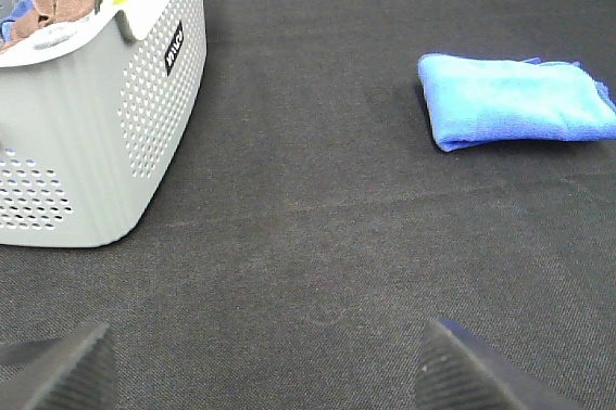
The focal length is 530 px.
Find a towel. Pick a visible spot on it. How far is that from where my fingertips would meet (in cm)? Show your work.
Where the fingertips would meet: pixel (266, 360), depth ≈ 12.1 cm
Towel: pixel (512, 99), depth ≈ 51.0 cm
Ahead = object depth - fingertip depth = 51.0 - 12.1 = 38.9 cm
Right of the fingertips ≈ 23.2 cm
Down from the fingertips ≈ -14.5 cm
Straight-line distance = √(ahead² + right² + down²) = √(38.9² + 23.2² + (-14.5)²) = 47.6 cm
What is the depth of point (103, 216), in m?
0.422
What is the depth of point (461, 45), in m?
0.650
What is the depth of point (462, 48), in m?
0.645
